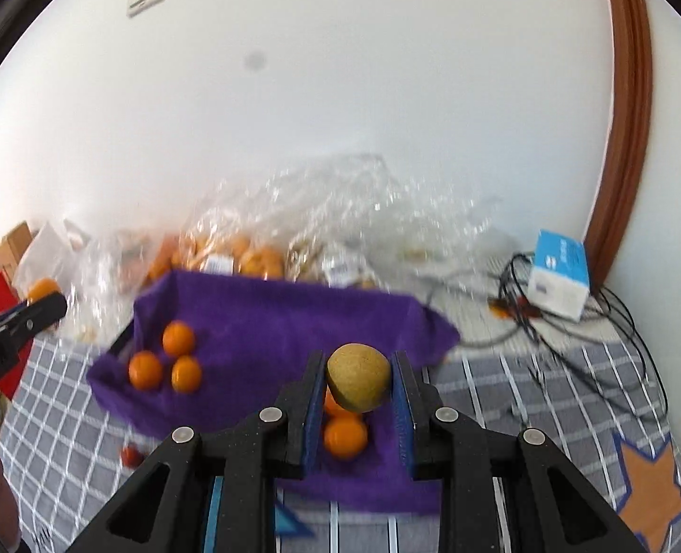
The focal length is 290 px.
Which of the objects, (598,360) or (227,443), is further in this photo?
(598,360)

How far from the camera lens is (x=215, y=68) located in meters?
0.322

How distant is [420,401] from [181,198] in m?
0.510

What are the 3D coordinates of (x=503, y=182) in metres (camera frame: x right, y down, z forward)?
(0.250, -0.148, 0.384)

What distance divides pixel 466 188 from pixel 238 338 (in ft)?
1.230

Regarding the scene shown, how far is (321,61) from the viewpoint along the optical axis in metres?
0.318

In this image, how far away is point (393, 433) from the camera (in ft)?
0.640

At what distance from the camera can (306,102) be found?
353 mm

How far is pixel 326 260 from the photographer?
35.5 centimetres

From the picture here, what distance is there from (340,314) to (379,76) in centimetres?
31.6

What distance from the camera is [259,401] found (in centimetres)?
24.1

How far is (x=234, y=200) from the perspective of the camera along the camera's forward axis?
389 mm

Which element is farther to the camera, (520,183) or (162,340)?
(520,183)

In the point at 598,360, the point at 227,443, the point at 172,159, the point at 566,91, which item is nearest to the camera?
the point at 227,443

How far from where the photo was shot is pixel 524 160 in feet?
1.175

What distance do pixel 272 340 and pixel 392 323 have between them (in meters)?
0.128

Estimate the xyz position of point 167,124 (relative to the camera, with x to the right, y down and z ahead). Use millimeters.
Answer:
(-290, -252, 373)

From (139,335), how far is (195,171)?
0.281 m

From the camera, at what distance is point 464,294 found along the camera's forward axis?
1.136 feet

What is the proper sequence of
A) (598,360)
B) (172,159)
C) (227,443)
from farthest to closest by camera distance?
1. (172,159)
2. (598,360)
3. (227,443)

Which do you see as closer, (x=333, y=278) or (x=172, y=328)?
(x=172, y=328)

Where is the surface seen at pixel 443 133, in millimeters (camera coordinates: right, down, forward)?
(142, -204, 360)

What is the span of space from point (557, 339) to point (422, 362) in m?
0.194
